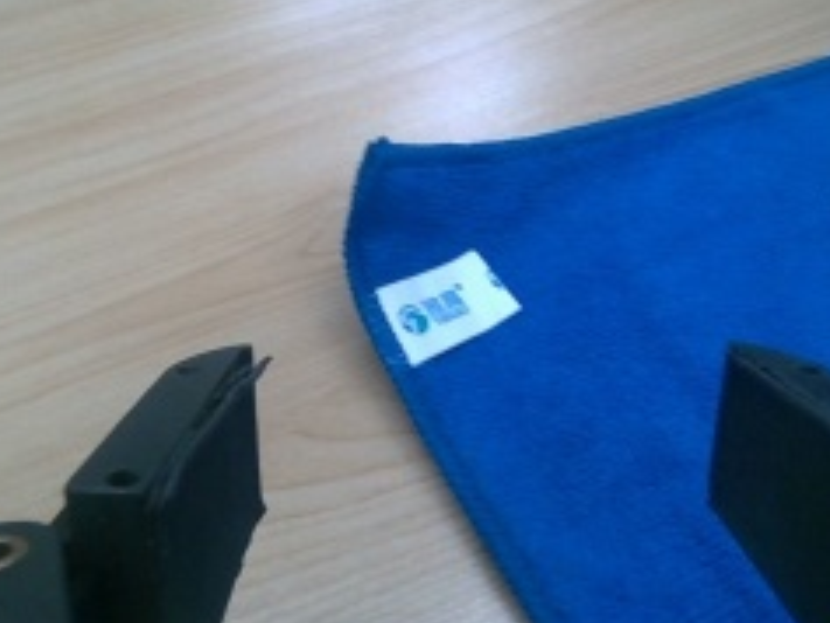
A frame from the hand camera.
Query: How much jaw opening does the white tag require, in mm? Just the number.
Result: 20
